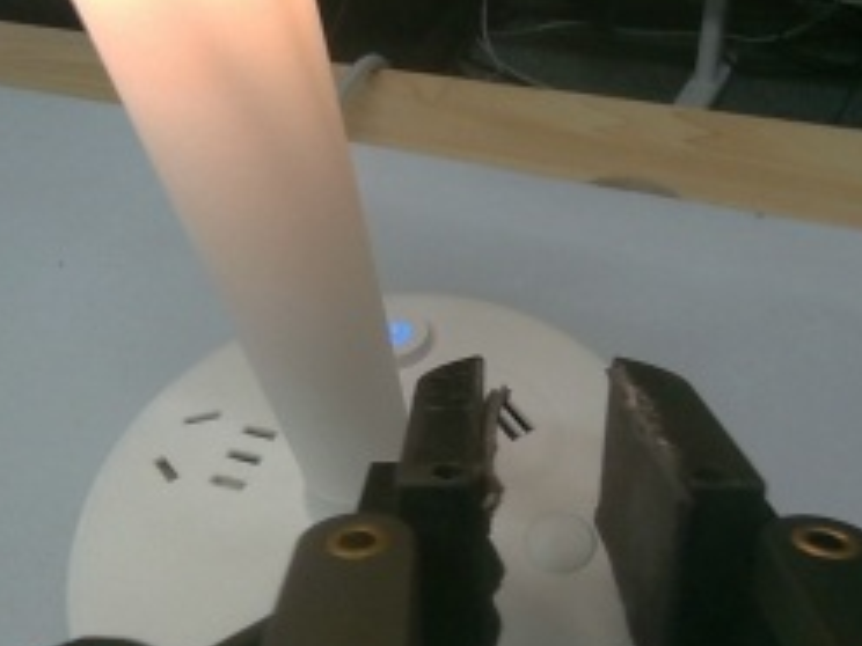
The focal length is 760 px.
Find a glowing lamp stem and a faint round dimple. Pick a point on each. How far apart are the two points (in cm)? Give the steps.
Glowing lamp stem: at (241, 213), depth ~ 8.8 cm
Faint round dimple: at (554, 536), depth ~ 13.5 cm
Gap across the image ~ 6.3 cm
Depth gap = 13.5 - 8.8 = 4.7 cm
Distance = sqrt(gap across the image**2 + depth gap**2) = sqrt(6.3**2 + 4.7**2) = 7.9 cm
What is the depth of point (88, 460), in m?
0.195
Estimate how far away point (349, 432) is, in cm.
12.0
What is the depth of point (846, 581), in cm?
6.4
